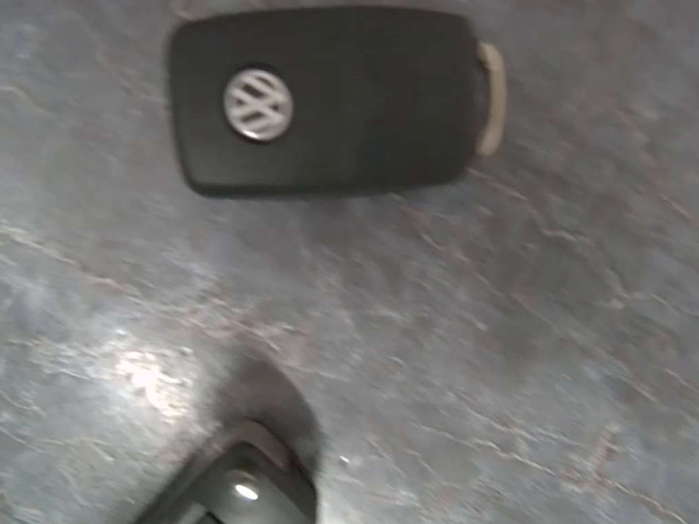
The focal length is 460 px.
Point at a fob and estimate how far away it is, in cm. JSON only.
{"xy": [316, 99], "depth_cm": 9.3}
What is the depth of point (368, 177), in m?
0.097
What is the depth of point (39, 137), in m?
0.105
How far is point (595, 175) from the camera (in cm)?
11.4
